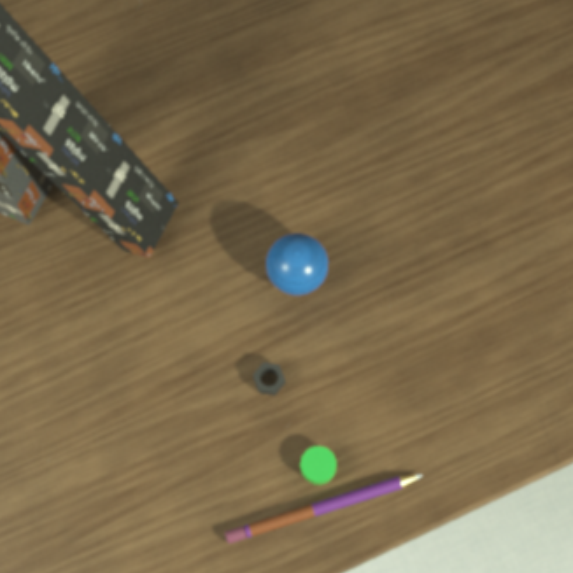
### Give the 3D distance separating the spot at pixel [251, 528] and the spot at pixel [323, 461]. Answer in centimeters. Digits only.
6

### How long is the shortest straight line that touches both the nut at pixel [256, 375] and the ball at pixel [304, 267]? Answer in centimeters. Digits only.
5

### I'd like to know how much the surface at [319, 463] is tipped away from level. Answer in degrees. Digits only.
0

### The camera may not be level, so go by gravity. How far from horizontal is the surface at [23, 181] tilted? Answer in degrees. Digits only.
90

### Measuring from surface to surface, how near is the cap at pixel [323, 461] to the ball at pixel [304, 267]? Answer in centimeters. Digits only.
10

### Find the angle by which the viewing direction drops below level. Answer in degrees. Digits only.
71

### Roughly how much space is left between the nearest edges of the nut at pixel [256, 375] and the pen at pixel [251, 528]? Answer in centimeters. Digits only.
8

